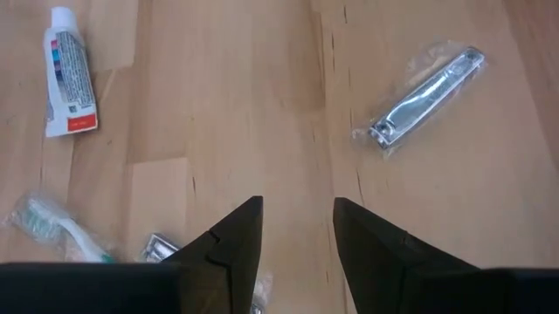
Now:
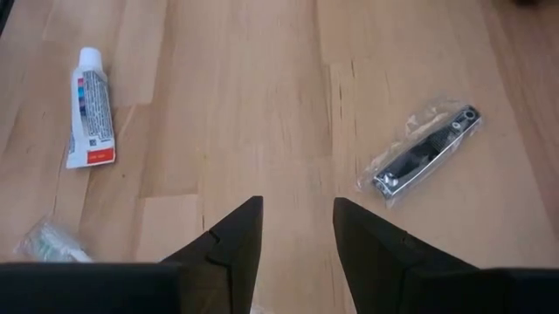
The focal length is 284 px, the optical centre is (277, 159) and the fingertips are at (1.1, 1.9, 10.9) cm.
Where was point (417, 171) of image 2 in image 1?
[416, 118]
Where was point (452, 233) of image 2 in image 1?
[452, 180]
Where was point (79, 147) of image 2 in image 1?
[58, 115]
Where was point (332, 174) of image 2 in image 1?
[326, 128]
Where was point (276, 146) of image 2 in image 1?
[266, 102]
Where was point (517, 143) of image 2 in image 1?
[523, 84]
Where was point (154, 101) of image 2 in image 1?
[135, 64]
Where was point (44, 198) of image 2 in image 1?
[29, 168]
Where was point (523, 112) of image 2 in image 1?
[530, 50]
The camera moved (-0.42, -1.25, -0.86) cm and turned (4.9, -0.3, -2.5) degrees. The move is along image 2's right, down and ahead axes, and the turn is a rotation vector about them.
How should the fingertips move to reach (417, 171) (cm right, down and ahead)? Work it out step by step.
Match in image 1: (416, 118)
Lens distortion: small
With the camera's turn undone = (416, 118) rotated by (-4.9, 0.3, 2.5) degrees = (418, 149)
Disparity in y = 149 - 171 = -22 px
Pixels from centre = 149 - 159 = -10 px
Depth = (focal length * move down - pixels from centre * move ahead) / disparity = (284 * (-1.25) - (-10) * (-0.86)) / (-22) = (-355 - 8.6) / (-22) = -363.6 / (-22) = 16.5 cm
Right of the camera = (x - centre x) * depth / focal length = (417 - 277) * 16.5 / 284 = 8.1 cm
Down from the camera = (y - centre y) * depth / focal length = (171 - 159) * 16.5 / 284 = 0.7 cm
From the fingertips = (right, down, depth) - fingertips = (8.1, 0.7, 16.5) - (1.1, 1.9, 10.9) = (7.0, -1.2, 5.6) cm
Between the fingers? no
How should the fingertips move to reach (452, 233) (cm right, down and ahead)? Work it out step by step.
Match in image 1: (452, 180)
Lens distortion: small
With the camera's turn undone = (452, 180) rotated by (-4.9, 0.3, 2.5) degrees = (454, 213)
Disparity in y = 213 - 233 = -20 px
Pixels from centre = 213 - 159 = 54 px
Depth = (focal length * move down - pixels from centre * move ahead) / disparity = (284 * (-1.25) - 54 * (-0.86)) / (-20) = (-355 - (-46.44)) / (-20) = -308.56 / (-20) = 15.4 cm
Right of the camera = (x - centre x) * depth / focal length = (452 - 277) * 15.4 / 284 = 9.5 cm
Down from the camera = (y - centre y) * depth / focal length = (233 - 159) * 15.4 / 284 = 4.0 cm
From the fingertips = (right, down, depth) - fingertips = (9.5, 4.0, 15.4) - (1.1, 1.9, 10.9) = (8.4, 2.1, 4.5) cm
Between the fingers? no
